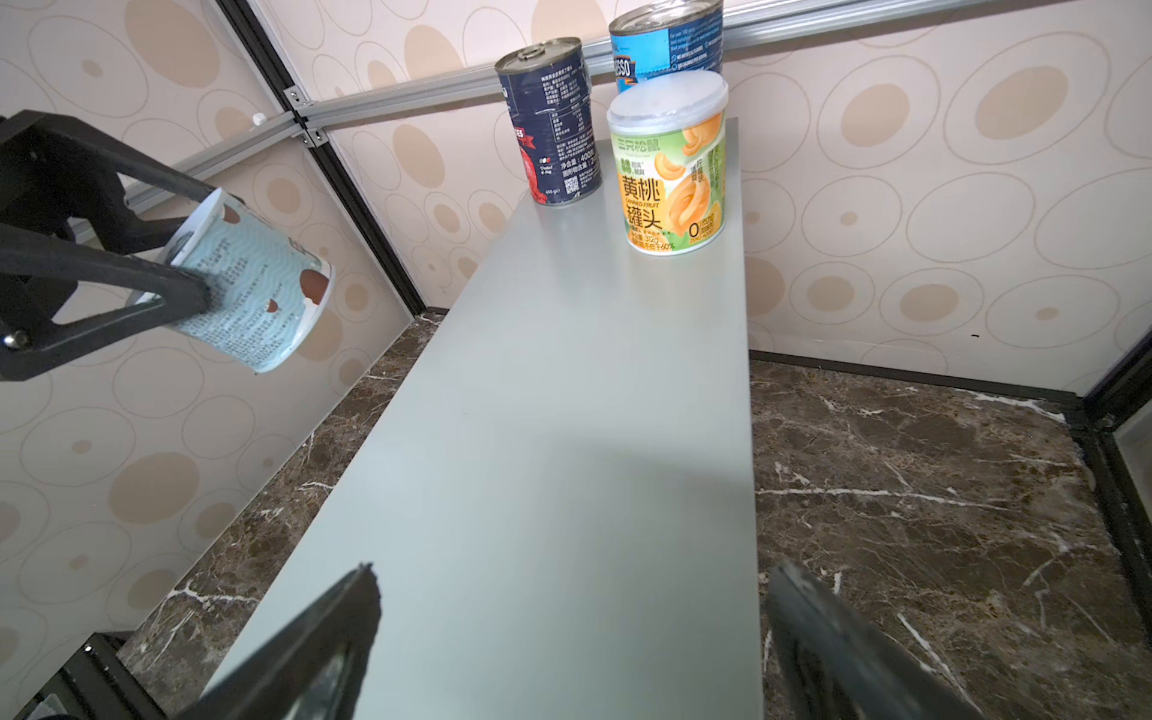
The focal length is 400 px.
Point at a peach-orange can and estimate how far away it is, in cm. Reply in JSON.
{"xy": [666, 118], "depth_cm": 23.0}
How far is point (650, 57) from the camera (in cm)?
28.9
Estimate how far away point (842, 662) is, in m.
0.068
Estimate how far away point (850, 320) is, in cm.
58.8
